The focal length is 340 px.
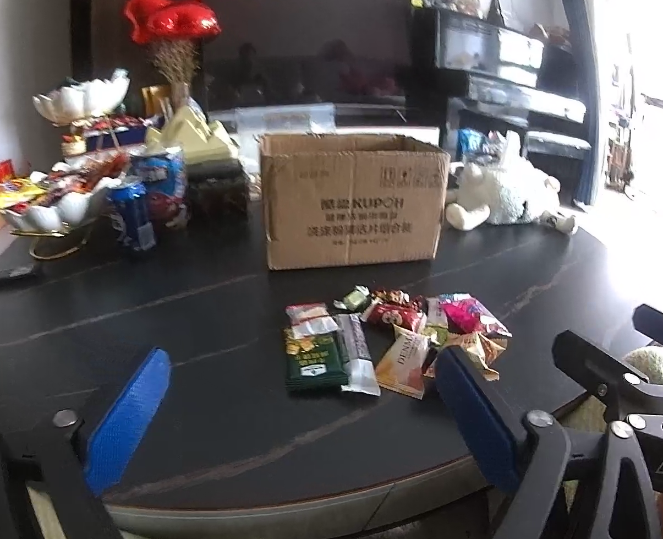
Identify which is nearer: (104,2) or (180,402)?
(180,402)

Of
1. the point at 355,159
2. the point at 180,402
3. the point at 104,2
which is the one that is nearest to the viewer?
the point at 180,402

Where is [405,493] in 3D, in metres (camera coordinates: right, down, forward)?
(0.067, 0.192, 0.239)

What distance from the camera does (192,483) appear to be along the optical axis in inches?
7.86

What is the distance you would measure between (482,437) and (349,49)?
1974 mm

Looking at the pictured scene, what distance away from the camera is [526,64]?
1.713 meters

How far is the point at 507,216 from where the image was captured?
1.901 ft

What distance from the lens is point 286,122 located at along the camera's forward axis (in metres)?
0.641

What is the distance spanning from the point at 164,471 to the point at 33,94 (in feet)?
11.401

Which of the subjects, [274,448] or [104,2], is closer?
[274,448]

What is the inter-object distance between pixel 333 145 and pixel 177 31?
1282 millimetres

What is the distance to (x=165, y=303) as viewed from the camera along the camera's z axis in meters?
0.372

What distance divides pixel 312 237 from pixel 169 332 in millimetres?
203

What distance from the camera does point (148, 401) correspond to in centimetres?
8.9

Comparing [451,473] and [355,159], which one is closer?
[451,473]

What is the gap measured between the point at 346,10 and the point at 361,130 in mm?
741

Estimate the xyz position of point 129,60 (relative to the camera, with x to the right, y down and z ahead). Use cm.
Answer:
(-109.5, -114.9, 135.2)

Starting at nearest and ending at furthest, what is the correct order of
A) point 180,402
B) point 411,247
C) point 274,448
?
point 274,448 → point 180,402 → point 411,247

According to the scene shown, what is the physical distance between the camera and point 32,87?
70.74 inches

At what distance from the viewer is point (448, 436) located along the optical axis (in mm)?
247

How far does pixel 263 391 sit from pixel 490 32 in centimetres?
227.6

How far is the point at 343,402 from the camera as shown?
0.277 meters

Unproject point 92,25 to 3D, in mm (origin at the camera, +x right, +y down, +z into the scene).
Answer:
(-1309, -1370, 1157)
